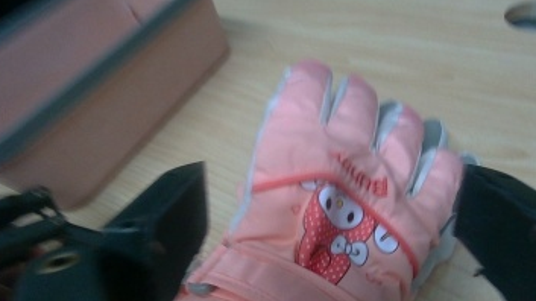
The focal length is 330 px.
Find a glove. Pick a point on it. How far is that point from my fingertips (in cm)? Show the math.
Where the fingertips would meet: at (324, 187), depth ≈ 11.2 cm
Glove: at (299, 286), depth ≈ 11.9 cm
Forward = object depth - fingertip depth = 11.9 - 11.2 = 0.7 cm
Right of the fingertips ≈ -0.8 cm
Down from the fingertips ≈ 3.6 cm
Straight-line distance = sqrt(forward^2 + right^2 + down^2) = sqrt(0.7^2 + (-0.8)^2 + 3.6^2) = 3.8 cm
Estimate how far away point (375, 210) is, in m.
0.150
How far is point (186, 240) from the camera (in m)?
0.081
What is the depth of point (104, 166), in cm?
28.8
